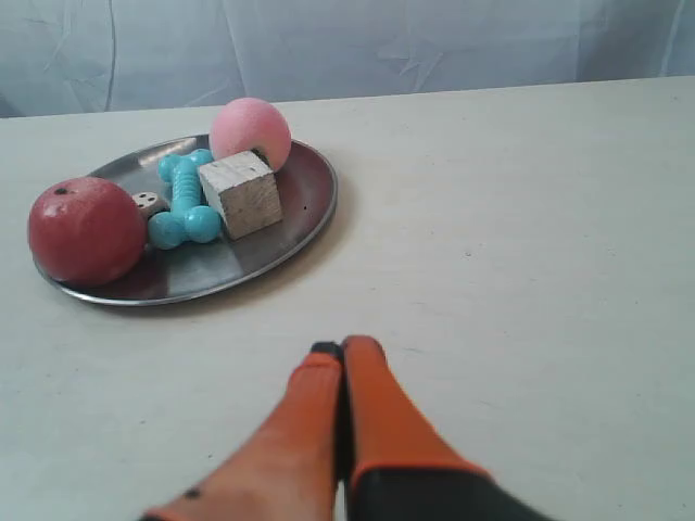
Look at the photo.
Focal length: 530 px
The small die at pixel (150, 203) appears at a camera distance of 44.8 cm.
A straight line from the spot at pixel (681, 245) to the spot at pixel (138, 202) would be 42.4 cm long.
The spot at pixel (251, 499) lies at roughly 6.1 cm from the camera.
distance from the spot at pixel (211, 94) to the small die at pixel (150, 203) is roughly 42.2 cm
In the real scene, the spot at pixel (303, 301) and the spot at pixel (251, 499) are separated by 32.0 cm, point to point.
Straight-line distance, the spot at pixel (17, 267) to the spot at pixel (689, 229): 52.9 cm.
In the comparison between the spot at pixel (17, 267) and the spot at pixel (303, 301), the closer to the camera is the spot at pixel (303, 301).
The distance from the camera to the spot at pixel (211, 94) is 82.3 cm.
